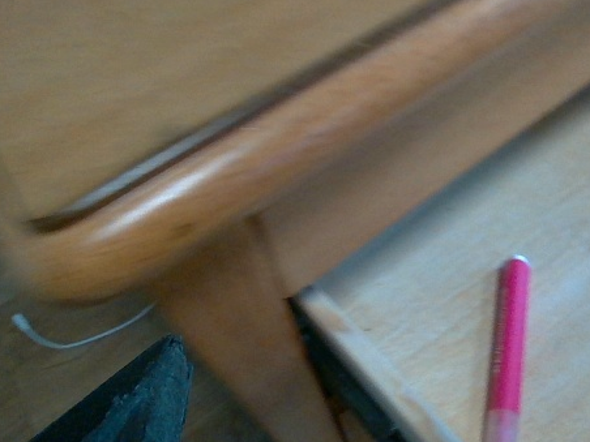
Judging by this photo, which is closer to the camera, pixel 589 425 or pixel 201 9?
pixel 201 9

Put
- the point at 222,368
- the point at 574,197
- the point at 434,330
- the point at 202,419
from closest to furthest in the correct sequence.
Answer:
the point at 222,368 → the point at 434,330 → the point at 574,197 → the point at 202,419

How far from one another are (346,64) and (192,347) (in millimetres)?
103

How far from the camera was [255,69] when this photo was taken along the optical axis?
140 mm

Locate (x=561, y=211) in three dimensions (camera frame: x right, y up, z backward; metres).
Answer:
(0.175, 0.006, -0.327)

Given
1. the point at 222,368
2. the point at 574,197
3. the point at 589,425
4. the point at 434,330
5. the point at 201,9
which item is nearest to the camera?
the point at 201,9

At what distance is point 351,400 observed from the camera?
241mm

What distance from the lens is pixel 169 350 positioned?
0.09 metres

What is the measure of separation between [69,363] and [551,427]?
2.075 feet

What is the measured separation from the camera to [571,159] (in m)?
0.35

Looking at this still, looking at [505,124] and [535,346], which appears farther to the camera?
[535,346]

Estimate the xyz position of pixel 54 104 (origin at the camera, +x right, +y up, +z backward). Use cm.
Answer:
(-6.3, 3.0, -14.5)

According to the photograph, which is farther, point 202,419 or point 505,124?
point 202,419

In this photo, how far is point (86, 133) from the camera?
0.14 m

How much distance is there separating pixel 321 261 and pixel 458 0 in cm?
9.8

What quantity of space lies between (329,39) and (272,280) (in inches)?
3.13

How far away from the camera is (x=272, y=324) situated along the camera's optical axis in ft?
0.64

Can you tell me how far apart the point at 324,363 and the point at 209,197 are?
0.468 ft

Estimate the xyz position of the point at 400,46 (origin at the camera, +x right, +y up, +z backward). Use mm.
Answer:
(27, 44, -133)

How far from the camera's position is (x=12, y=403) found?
685 mm

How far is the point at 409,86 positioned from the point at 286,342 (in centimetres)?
11.9

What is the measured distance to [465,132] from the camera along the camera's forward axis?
0.19m

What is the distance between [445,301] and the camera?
0.984 ft
